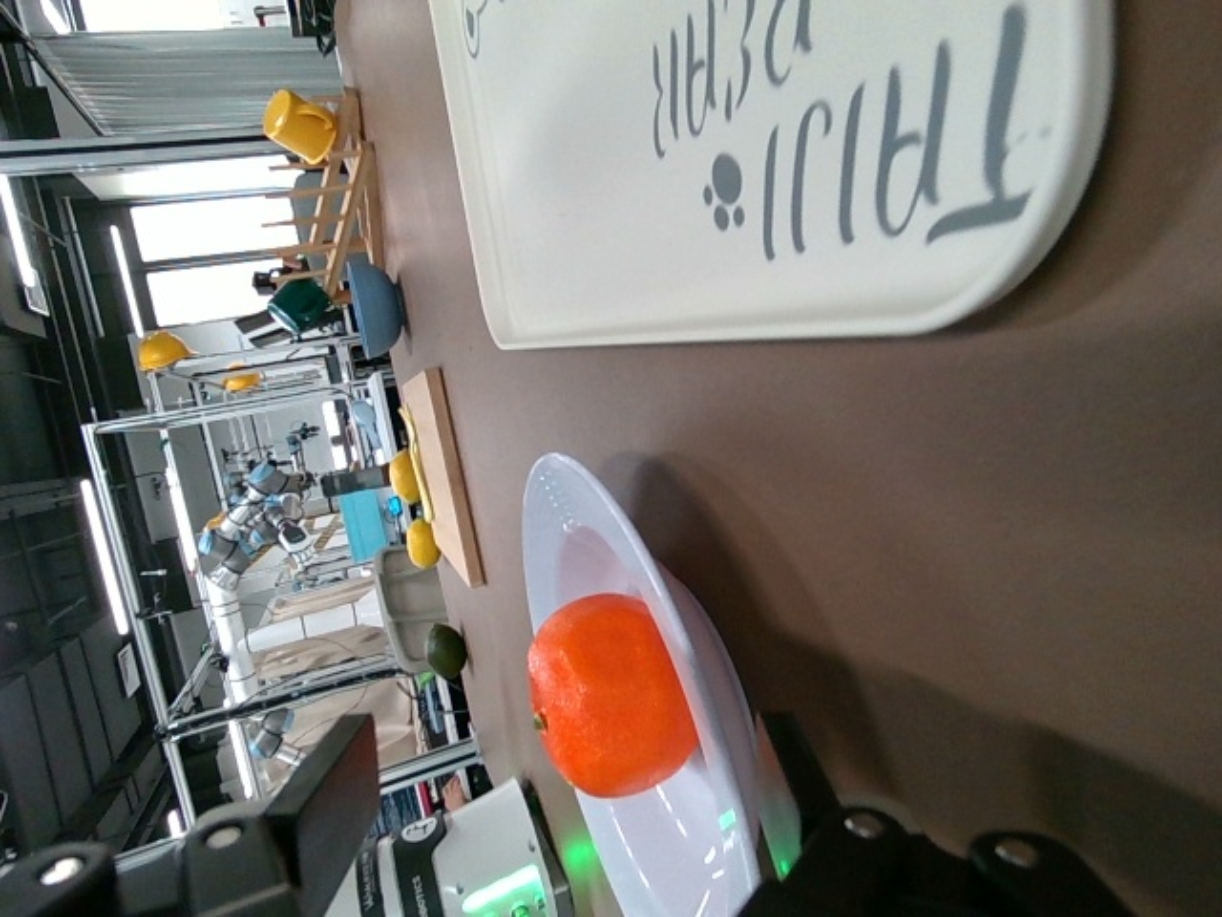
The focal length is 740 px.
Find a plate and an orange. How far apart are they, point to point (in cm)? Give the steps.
Plate: pixel (676, 841), depth ≈ 30.6 cm
Orange: pixel (613, 717), depth ≈ 24.8 cm
Gap across the image ≈ 7.7 cm
Depth gap = 30.6 - 24.8 = 5.8 cm
Straight-line distance = sqrt(gap across the image^2 + depth gap^2) = sqrt(7.7^2 + 5.8^2) = 9.6 cm
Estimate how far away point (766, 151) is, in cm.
17.2
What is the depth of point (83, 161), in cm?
115.6
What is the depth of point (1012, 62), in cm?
11.0
